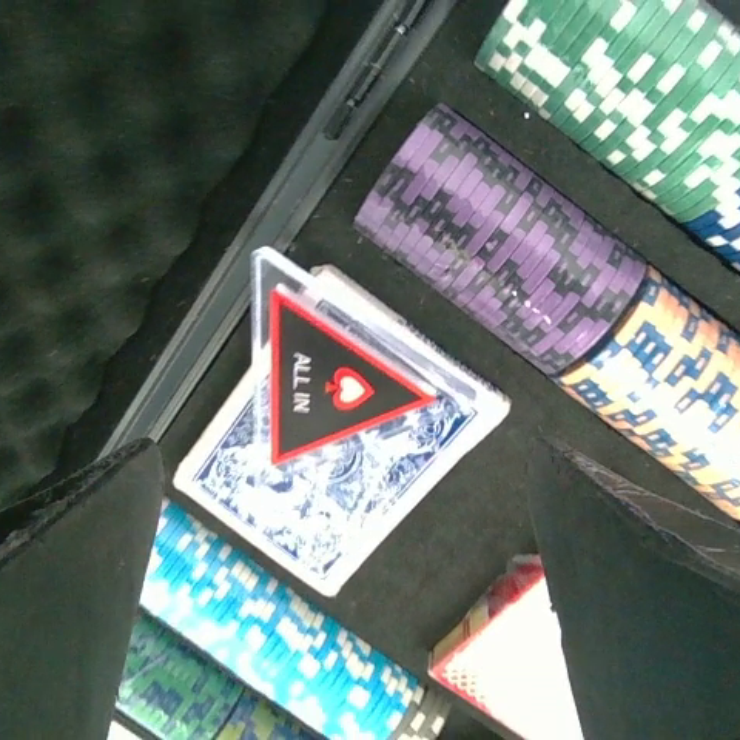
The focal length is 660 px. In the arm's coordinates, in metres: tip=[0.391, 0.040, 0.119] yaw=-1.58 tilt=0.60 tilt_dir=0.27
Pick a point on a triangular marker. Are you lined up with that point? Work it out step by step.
Triangular marker: pixel (339, 392)
Spot straight below the gripper: (370, 394)
Gap right in the image ~ -0.008 m
Gap up in the image ~ 0.001 m
Image right, in the arm's axes = (cos(yaw), sin(yaw)) = (cos(-1.58), sin(-1.58)) = (-0.009, -1.000)
Image up, in the arm's axes = (-sin(yaw), cos(yaw)) = (1.000, -0.009)
Move = gap right * image right + gap up * image up = -0.008 * (-0.009, -1.000) + 0.001 * (1.000, -0.009) = (0.001, 0.008) m
New position = tip + move = (0.391, 0.040) + (0.001, 0.008) = (0.392, 0.048) m
Distance to move = sqrt(0.001**2 + 0.008**2) = 0.008 m
Lined up (within 0.02 m)? 0.008 < 0.02, so yes
